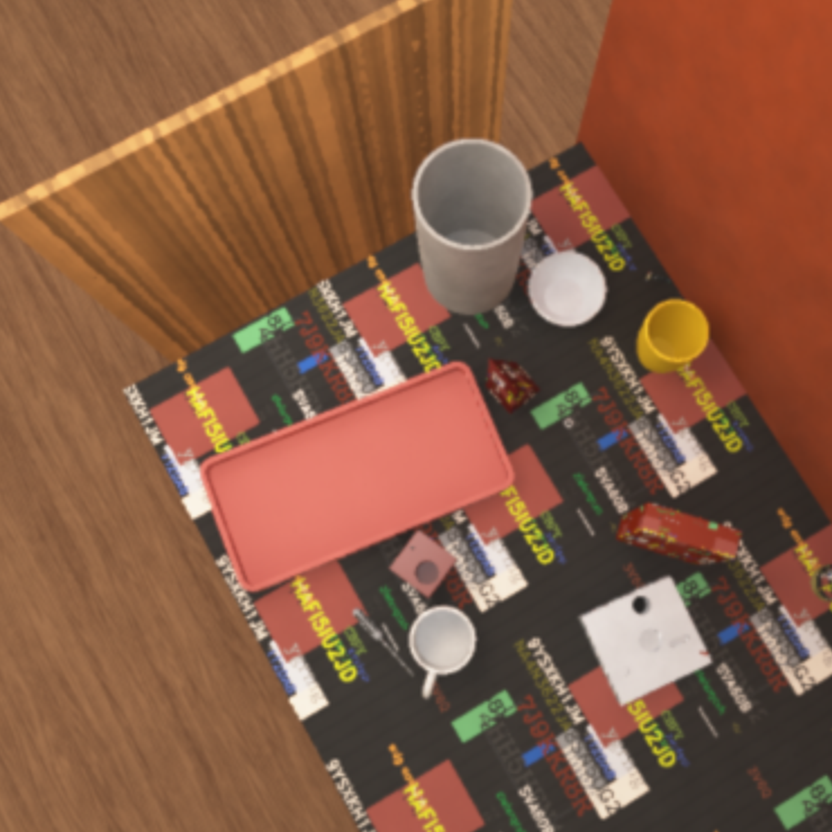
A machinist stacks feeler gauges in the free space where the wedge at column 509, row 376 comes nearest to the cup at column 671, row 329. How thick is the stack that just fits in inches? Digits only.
5.6

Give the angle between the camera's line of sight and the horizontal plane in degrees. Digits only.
76

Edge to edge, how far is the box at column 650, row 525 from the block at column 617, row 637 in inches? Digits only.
1.1

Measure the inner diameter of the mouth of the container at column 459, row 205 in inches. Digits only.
5.1

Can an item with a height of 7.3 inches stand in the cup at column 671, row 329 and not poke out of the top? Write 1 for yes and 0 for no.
0

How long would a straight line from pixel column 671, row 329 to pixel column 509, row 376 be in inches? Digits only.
10.4

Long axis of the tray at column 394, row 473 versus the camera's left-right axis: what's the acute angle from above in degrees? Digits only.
22

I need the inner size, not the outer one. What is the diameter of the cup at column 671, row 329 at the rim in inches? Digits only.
3.0

